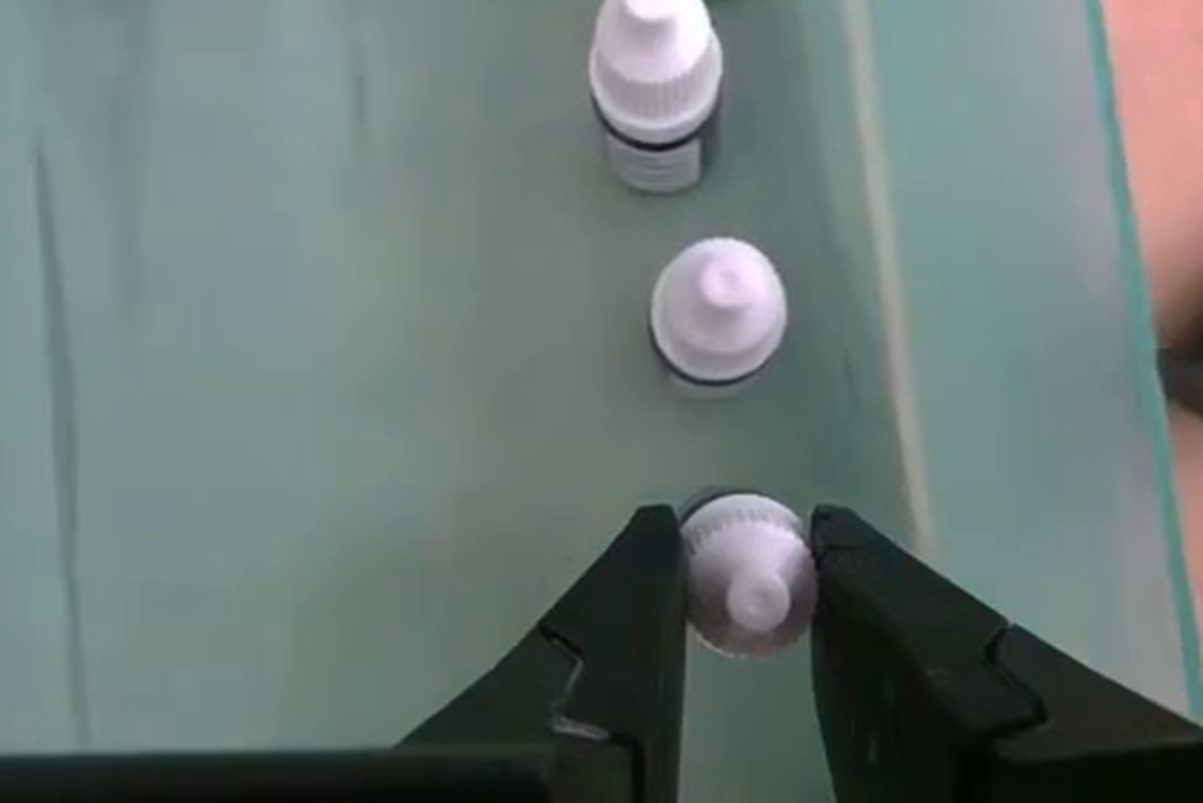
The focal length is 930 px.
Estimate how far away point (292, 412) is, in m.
0.153
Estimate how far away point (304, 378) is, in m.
0.153
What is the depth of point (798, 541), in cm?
10.2
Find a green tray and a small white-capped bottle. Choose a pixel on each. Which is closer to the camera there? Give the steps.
Green tray: pixel (292, 421), depth ≈ 15.2 cm
Small white-capped bottle: pixel (718, 292), depth ≈ 10.8 cm
Depths: 10.8 < 15.2
Answer: small white-capped bottle
